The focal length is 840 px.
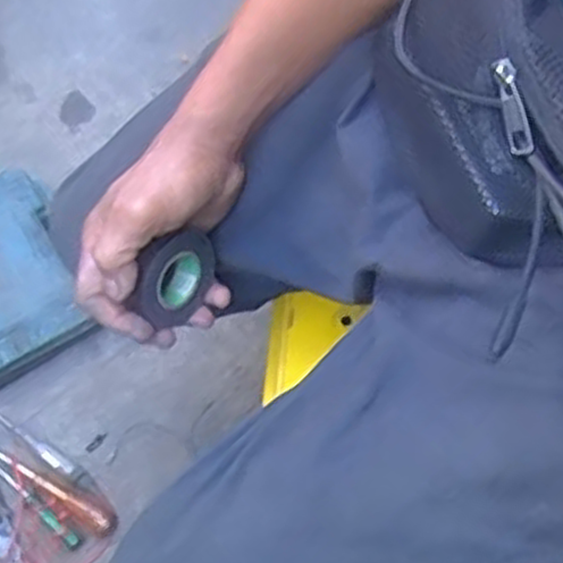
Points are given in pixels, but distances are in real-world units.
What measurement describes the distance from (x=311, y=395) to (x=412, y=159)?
142 millimetres

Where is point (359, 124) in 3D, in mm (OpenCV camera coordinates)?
(46, -93, 499)

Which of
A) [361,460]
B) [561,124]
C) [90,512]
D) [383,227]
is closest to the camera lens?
[561,124]

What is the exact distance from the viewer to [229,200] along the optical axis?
0.53m

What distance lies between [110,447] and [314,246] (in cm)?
51.1

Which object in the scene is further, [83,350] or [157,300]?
[83,350]

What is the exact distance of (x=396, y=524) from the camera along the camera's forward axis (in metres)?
0.39

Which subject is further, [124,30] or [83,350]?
[124,30]

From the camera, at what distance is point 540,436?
1.261 ft

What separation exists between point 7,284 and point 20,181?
0.471 ft

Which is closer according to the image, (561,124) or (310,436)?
(561,124)

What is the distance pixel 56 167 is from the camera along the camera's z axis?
3.672ft

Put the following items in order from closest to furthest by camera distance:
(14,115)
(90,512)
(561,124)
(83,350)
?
(561,124), (90,512), (83,350), (14,115)

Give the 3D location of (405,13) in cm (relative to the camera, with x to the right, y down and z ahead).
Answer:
(6.4, -13.8, 43.3)

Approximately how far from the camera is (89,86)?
1.15 meters

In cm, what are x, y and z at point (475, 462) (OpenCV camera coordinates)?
(9.2, 8.6, 39.2)

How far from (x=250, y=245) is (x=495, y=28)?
0.756 ft

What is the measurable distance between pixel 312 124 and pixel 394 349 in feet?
0.52

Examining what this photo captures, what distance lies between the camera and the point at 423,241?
0.46m

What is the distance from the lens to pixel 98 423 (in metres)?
0.97

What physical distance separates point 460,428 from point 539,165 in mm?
130

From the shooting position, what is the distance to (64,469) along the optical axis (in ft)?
3.05

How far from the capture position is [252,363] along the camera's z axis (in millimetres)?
979
